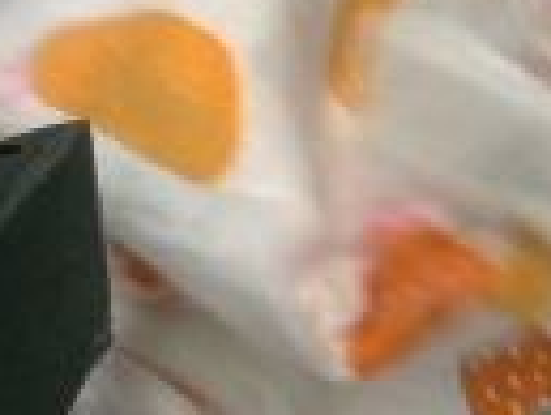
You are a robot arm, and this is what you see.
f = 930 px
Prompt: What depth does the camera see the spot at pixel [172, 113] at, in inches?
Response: 4.9 in

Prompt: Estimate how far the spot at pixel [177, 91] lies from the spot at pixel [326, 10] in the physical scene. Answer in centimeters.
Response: 3.8 cm

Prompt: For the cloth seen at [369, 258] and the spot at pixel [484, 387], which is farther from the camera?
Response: the spot at pixel [484, 387]

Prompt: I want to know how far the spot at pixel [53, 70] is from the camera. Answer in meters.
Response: 0.116 m

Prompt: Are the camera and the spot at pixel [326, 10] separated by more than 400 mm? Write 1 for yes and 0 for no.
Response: 0

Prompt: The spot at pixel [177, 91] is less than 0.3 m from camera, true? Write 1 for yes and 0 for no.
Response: 1

